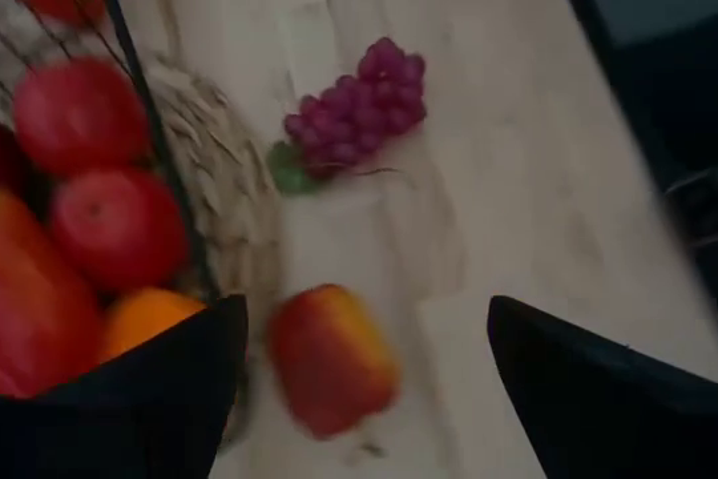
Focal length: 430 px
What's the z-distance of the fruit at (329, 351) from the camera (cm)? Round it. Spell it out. twenty-four centimetres
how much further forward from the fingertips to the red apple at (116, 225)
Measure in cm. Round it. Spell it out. thirteen centimetres
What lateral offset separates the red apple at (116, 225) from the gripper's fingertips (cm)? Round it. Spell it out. left by fourteen centimetres
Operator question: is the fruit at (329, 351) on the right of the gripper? no
